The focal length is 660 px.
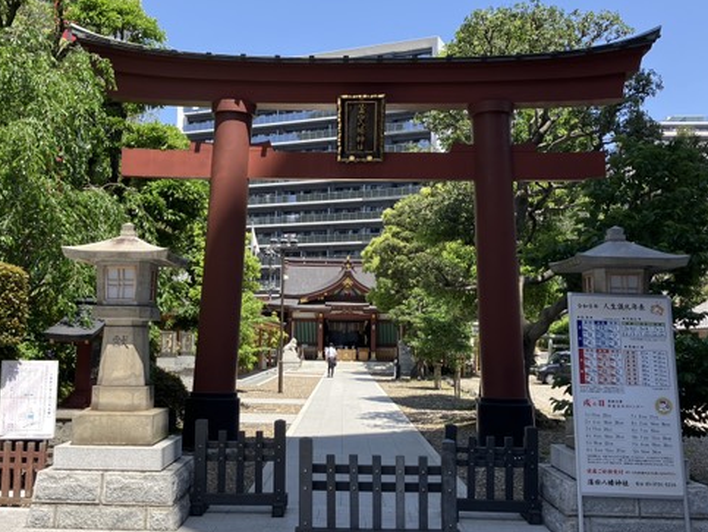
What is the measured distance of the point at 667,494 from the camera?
6596 millimetres

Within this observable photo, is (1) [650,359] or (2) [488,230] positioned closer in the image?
(1) [650,359]

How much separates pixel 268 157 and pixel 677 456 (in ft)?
24.9

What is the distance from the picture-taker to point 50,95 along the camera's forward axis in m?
10.0

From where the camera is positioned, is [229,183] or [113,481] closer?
[113,481]

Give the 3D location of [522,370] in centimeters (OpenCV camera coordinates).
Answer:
(267, 166, 1057)

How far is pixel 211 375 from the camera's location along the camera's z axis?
10219 millimetres

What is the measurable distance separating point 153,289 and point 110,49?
17.6ft

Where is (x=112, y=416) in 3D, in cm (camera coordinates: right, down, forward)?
(-263, 164, 695)

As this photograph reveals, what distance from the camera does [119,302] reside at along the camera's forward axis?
7.34 meters

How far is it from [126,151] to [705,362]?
895 cm

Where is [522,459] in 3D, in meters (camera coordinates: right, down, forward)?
(1.87, 2.16, 7.37)

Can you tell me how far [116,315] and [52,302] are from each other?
3.66m

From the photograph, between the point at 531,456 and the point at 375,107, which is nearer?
the point at 531,456

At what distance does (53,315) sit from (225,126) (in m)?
4.21

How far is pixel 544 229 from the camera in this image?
53.6ft

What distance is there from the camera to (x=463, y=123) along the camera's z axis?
1646cm

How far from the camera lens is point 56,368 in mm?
8418

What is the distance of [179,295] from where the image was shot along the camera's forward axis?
45.2ft

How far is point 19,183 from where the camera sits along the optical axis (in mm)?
9205

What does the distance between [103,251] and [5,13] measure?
12.9 metres
